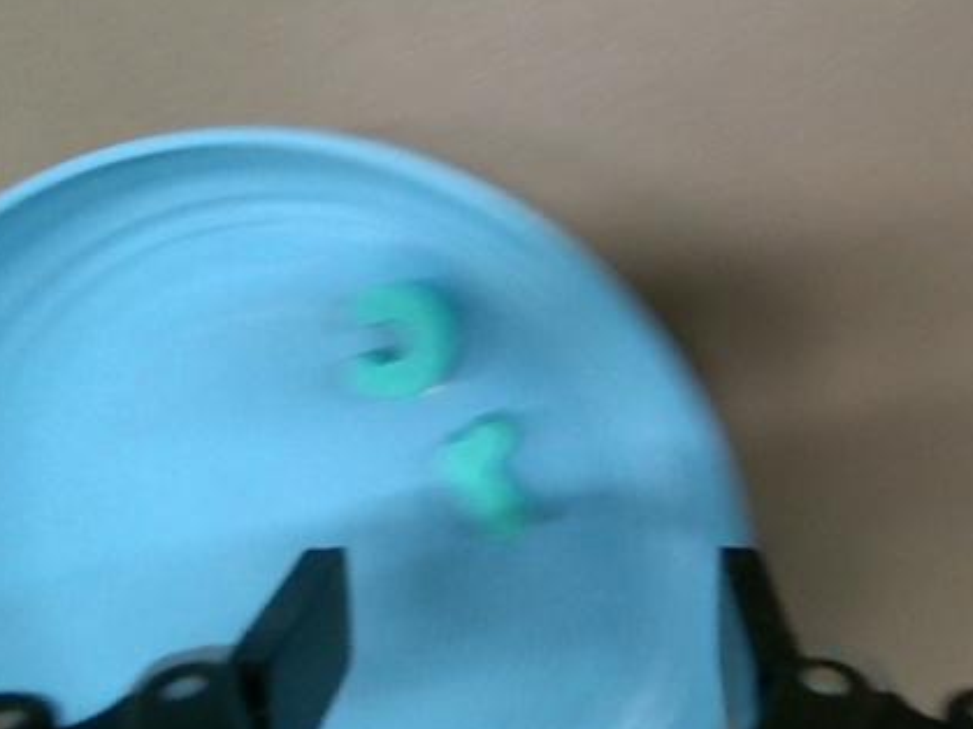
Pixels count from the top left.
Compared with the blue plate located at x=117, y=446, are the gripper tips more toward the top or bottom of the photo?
The gripper tips are closer to the bottom edge than the blue plate located at x=117, y=446.
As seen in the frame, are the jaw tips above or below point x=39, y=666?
In the frame, the jaw tips are above point x=39, y=666.
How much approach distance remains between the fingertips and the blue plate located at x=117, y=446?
1.6 inches ahead.
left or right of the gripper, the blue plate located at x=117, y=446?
Looks like left.
